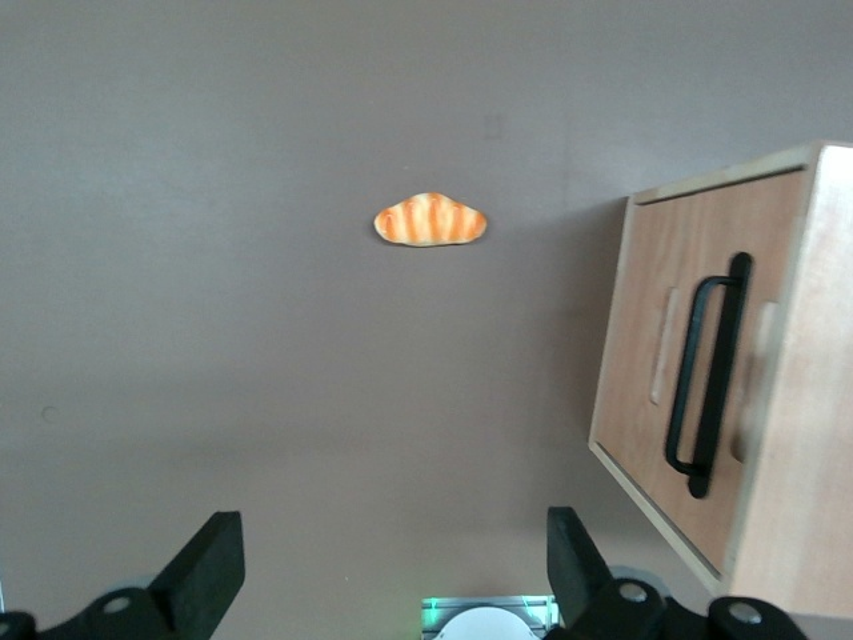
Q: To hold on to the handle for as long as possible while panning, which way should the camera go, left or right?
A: Right.
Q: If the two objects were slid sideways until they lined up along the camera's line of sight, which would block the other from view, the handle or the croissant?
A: The handle.
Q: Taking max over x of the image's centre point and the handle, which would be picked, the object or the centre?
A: The object.
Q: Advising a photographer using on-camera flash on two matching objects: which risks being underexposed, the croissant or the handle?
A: The croissant.
